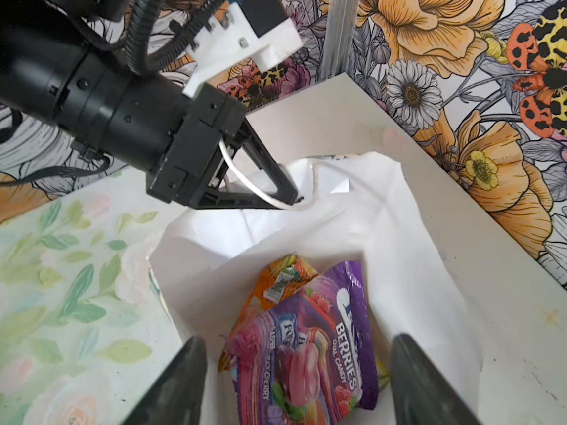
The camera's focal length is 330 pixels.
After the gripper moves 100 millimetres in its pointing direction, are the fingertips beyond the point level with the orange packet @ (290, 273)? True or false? false
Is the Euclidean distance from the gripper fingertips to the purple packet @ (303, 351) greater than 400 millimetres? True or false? false
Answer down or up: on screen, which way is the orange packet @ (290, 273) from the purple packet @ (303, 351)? up
